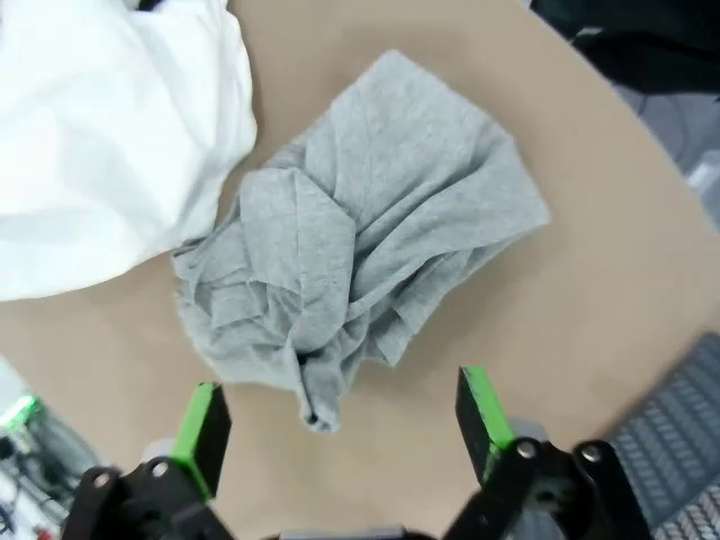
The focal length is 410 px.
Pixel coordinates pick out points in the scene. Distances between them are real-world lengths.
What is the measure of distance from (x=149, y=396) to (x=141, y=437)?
66mm

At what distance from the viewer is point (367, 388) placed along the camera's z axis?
1.041ft

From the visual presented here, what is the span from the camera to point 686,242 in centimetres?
25.3

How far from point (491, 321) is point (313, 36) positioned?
0.235 m

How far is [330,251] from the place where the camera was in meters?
0.226

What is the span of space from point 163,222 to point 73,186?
0.061 metres

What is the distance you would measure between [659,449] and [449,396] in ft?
0.621

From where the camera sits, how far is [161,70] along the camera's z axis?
177mm

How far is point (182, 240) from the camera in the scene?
10.27 inches

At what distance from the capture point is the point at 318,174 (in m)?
0.226

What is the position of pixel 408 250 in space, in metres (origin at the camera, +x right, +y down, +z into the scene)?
(0.027, -0.017, 0.225)

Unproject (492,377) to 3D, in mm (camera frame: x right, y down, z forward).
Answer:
(103, 75, 305)

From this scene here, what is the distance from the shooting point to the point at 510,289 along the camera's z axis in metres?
0.280

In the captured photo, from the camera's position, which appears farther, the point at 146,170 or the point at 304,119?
the point at 304,119

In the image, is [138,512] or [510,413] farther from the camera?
[510,413]

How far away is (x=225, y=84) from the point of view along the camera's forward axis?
21.5 cm

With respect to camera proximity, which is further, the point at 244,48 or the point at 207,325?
the point at 207,325

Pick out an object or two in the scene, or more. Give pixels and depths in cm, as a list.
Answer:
- crumpled grey garment (349,282): 23.1 cm
